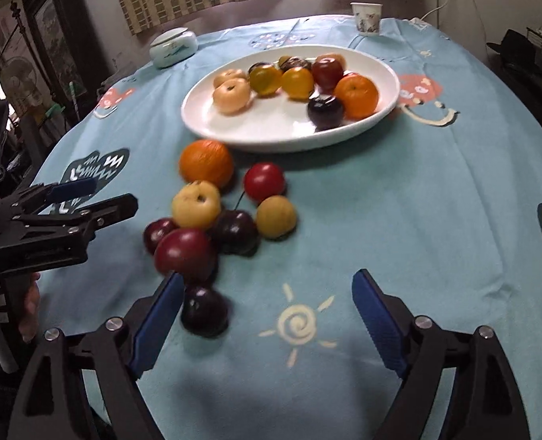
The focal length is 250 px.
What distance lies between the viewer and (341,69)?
0.763 feet

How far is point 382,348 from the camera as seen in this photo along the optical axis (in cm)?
7.7

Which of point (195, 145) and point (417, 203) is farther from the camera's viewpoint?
point (195, 145)

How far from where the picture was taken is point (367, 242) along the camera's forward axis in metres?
0.15

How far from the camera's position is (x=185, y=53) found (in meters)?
0.49

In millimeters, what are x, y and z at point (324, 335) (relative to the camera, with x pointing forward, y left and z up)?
(126, -30, -66)

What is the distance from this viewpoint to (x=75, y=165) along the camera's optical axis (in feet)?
0.98

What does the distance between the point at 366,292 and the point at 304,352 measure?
0.176 feet

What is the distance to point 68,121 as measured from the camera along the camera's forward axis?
1301mm

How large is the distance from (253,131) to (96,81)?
171.6cm

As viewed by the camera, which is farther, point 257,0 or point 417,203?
point 257,0

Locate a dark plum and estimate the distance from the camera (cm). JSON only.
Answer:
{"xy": [204, 311], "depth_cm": 12.6}

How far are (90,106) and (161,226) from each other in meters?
1.77

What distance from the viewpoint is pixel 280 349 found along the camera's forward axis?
0.12 metres

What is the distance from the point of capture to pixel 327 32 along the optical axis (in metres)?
0.44

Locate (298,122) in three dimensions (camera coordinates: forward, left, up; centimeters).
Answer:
(23.4, -2.9, 9.9)

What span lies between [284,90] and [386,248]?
8.15 inches

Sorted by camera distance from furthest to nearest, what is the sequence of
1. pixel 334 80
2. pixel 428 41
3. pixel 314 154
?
pixel 428 41
pixel 334 80
pixel 314 154
